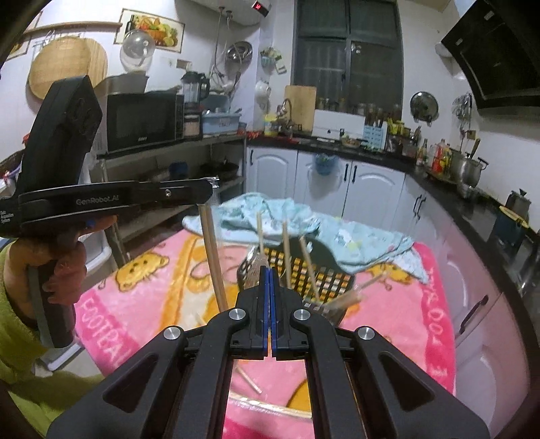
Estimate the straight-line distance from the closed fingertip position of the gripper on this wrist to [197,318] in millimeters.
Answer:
290

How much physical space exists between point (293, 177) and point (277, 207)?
3.067 feet

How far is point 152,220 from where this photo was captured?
3.165ft

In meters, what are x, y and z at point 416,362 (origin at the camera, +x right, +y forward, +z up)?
(0.270, 0.236, -0.256)

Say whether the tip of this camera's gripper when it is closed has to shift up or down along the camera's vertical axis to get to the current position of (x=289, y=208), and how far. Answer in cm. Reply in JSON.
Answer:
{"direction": "up", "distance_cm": 7.9}

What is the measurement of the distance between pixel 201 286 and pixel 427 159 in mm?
1934

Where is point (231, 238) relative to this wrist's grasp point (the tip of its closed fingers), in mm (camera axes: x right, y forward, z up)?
(-106, 460, -13)

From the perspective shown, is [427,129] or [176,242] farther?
[427,129]

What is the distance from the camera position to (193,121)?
1042mm

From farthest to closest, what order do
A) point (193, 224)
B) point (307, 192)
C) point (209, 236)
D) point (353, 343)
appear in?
point (307, 192) → point (193, 224) → point (209, 236) → point (353, 343)

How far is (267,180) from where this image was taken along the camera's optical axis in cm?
166.5

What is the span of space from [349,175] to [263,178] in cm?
68.5

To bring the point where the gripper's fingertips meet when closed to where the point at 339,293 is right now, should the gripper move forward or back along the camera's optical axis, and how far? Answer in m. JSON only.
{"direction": "forward", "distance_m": 0.196}

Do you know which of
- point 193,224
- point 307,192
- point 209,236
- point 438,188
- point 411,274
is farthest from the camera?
point 307,192

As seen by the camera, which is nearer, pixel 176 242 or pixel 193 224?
pixel 176 242

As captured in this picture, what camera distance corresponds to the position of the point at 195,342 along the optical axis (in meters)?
0.066

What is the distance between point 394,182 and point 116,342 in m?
1.618

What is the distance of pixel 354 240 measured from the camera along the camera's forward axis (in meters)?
0.561

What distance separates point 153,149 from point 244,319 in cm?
100.9

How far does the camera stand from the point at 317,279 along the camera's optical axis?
1.104 ft

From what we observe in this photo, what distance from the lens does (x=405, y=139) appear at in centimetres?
144.0

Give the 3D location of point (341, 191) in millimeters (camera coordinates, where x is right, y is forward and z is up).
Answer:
(540, 1463, 220)

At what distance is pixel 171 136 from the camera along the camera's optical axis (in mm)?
909

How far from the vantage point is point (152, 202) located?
12.2cm

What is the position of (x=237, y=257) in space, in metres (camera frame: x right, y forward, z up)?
(-0.079, 0.523, -0.091)

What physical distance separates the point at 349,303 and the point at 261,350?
0.644 ft

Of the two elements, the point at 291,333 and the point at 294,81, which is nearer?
the point at 291,333
